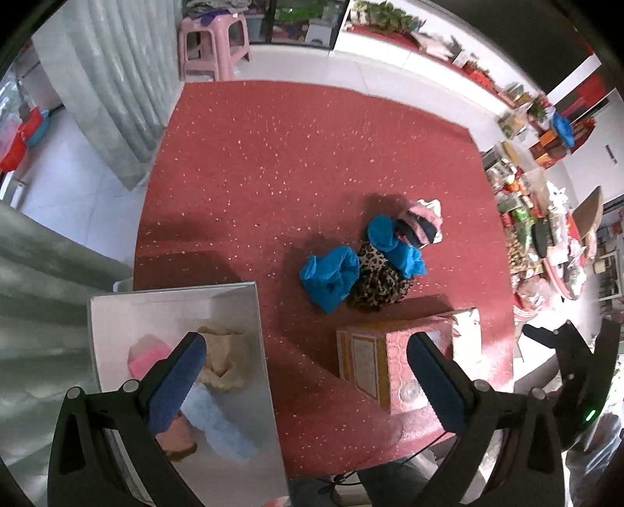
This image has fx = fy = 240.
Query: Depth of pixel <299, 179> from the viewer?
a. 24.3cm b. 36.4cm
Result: b.
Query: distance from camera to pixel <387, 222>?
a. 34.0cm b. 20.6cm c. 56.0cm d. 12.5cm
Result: a.
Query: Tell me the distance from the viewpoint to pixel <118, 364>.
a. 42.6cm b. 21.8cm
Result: b.
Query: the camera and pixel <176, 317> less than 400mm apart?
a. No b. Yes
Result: b.
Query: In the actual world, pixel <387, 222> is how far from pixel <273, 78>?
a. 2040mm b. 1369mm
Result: b.
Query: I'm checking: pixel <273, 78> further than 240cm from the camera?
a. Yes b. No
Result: b.
